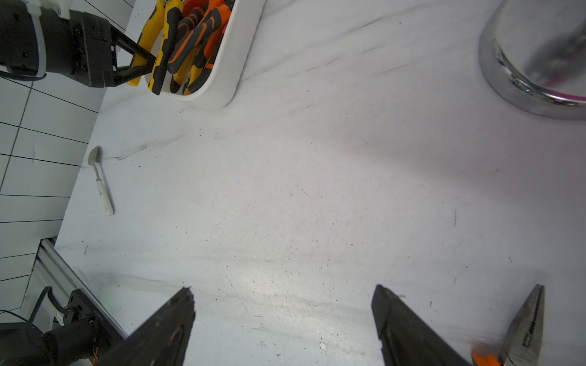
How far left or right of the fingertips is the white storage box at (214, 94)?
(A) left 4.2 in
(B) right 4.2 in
A
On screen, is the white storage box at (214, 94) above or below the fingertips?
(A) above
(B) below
A
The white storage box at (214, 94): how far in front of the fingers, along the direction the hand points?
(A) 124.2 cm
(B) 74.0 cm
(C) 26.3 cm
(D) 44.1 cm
C
